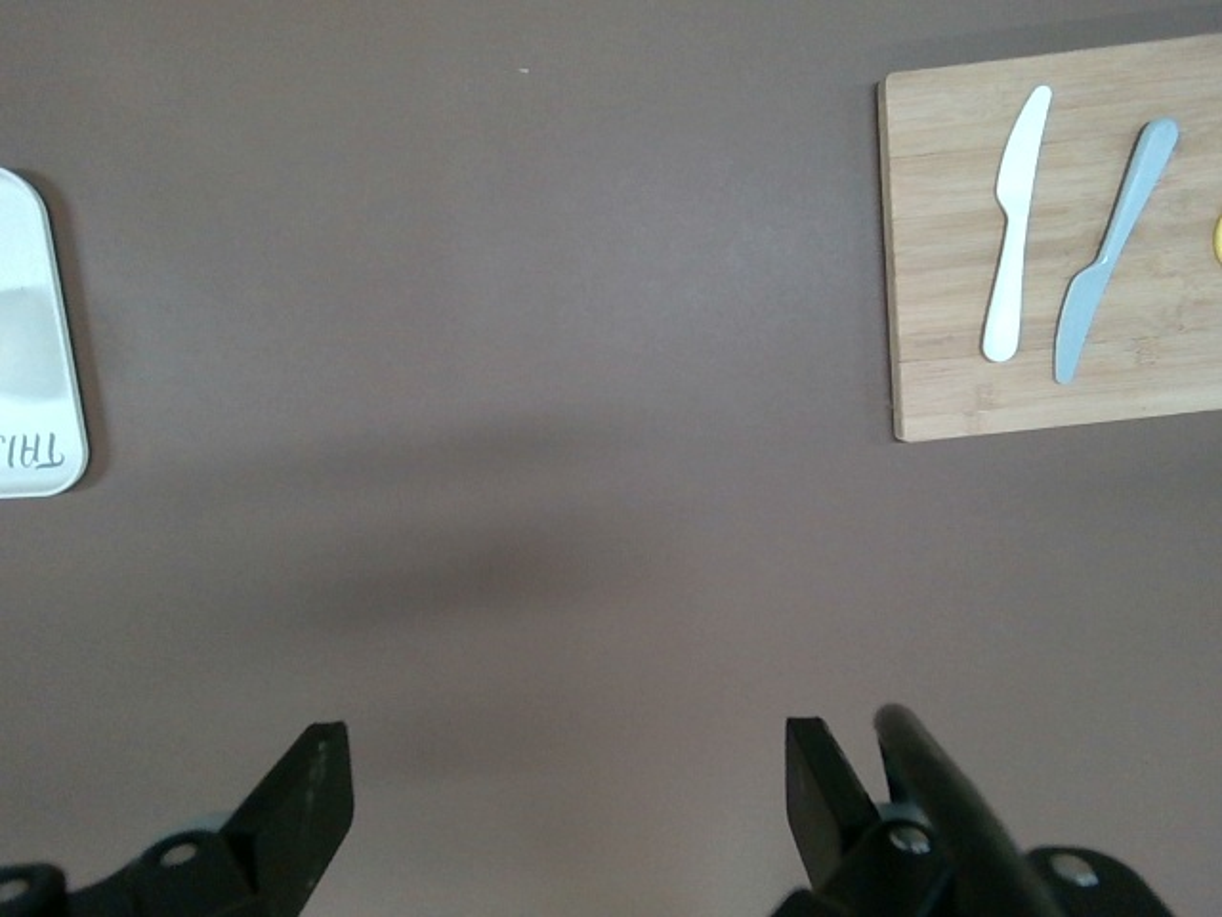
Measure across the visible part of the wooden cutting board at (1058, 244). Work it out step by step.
Physical span ≈ 23.4 cm
Endpoints: (1048, 57), (1068, 423)
Span in the image = √((1068 − 1048)² + (423 − 57)²) = 367 px
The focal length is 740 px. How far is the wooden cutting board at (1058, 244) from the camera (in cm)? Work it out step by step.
Depth = focal length × physical span ÷ span in the image = 740 × 23.4 ÷ 367 = 47.2 cm
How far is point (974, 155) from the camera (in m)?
0.468
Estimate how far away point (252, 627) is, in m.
0.536
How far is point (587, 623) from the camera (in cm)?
53.5
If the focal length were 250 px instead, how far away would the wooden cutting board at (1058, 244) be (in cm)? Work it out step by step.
Depth = focal length × physical span ÷ span in the image = 250 × 23.4 ÷ 367 = 15.9 cm
